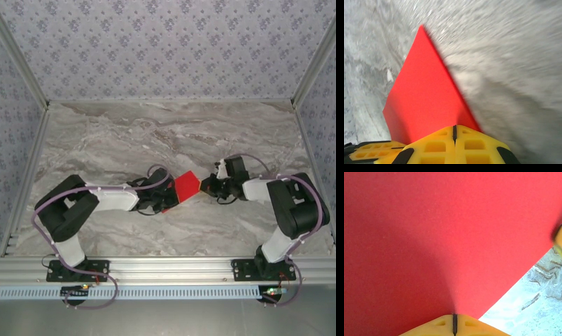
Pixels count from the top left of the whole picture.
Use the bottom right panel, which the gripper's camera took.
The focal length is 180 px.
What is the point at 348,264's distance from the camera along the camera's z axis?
0.06 metres

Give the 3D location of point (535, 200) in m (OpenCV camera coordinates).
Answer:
(0.052, -0.033, 0.111)

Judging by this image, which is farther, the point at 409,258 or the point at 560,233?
the point at 560,233

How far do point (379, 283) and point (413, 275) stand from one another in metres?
0.01

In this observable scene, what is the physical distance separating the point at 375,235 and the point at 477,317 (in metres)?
0.07

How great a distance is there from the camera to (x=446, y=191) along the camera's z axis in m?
0.07

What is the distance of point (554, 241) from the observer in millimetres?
133

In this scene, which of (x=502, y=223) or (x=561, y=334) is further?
(x=561, y=334)

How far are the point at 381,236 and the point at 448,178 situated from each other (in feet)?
0.12

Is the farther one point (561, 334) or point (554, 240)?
point (561, 334)

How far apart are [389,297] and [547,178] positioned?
117mm

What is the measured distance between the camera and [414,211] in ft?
0.23

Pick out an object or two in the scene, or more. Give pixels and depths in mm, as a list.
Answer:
- sheet (431,232): 75 mm

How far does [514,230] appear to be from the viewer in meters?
0.10

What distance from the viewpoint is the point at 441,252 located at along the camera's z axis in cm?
8.0

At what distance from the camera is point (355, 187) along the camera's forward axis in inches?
2.22

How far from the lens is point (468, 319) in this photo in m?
0.08

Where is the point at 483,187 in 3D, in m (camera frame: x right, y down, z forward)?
(0.015, -0.032, 0.085)
